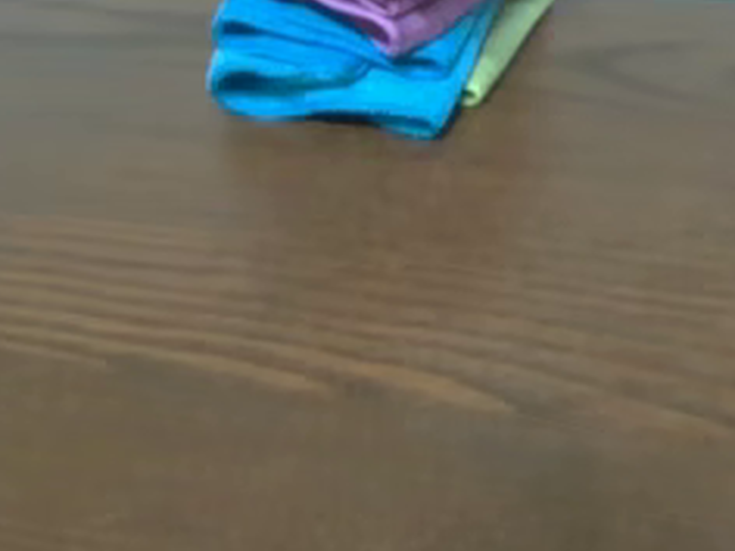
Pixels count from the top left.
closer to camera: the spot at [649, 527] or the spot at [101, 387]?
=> spot at [649, 527]
